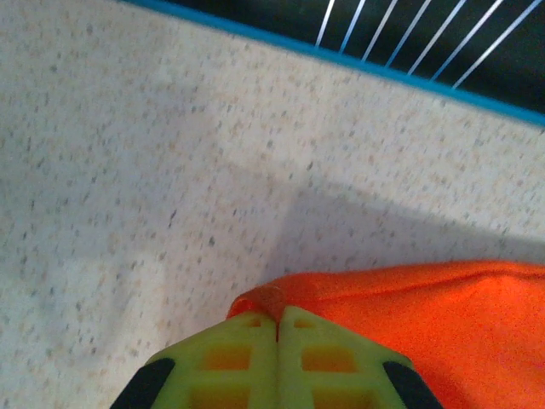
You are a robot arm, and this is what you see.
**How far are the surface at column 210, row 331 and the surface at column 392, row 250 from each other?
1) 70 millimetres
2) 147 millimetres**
2

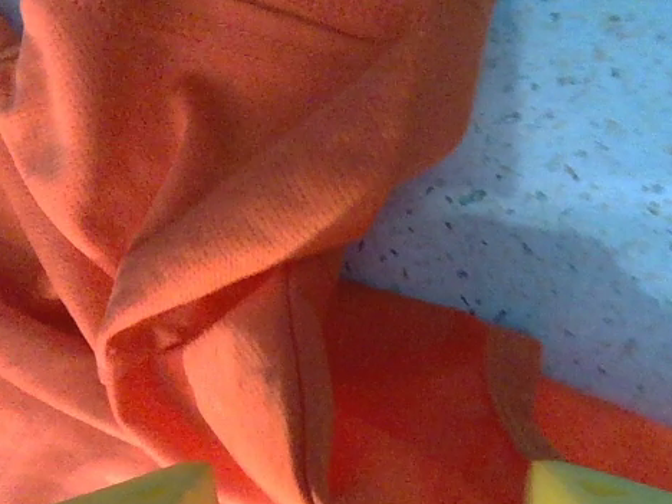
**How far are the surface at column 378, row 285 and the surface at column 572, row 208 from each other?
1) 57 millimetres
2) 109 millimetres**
1

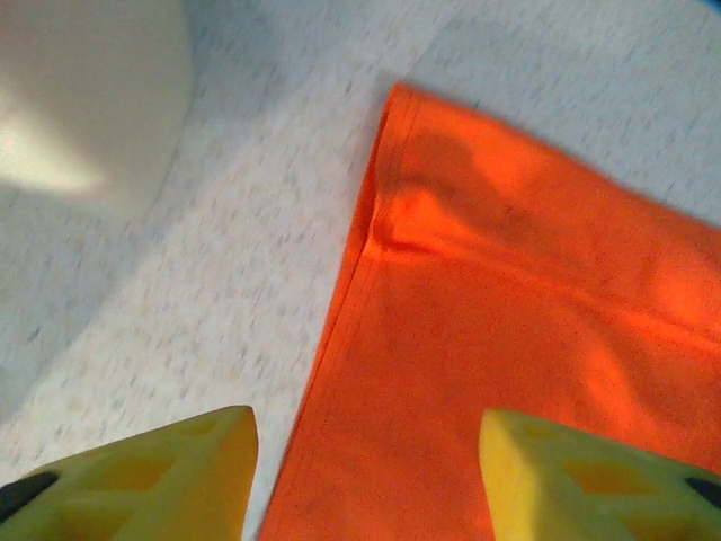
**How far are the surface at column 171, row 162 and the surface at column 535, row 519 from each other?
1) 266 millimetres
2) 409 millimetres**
1

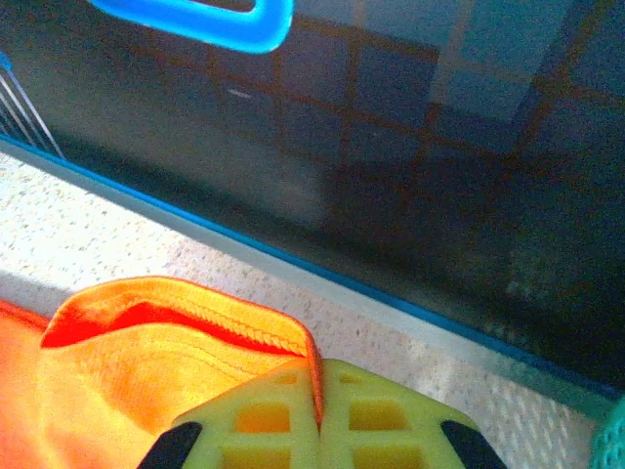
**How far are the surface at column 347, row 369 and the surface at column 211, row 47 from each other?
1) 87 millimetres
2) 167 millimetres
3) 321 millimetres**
2

